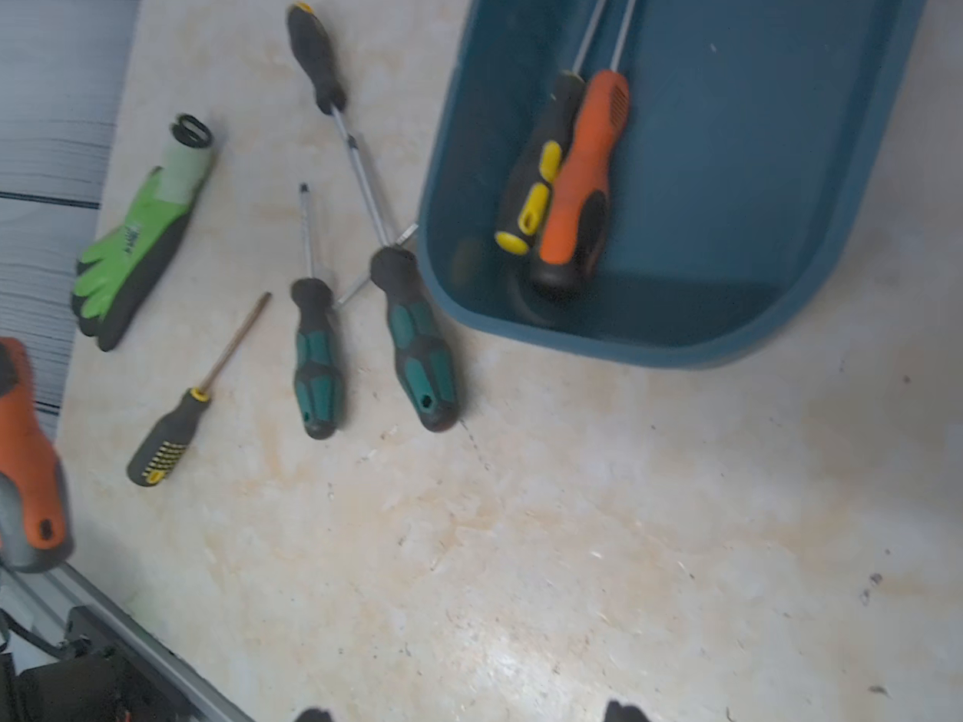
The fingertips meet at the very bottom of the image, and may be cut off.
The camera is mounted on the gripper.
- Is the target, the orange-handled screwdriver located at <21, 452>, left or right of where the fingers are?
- Left.
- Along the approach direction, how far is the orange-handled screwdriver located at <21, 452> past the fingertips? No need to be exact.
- 0.10 m.
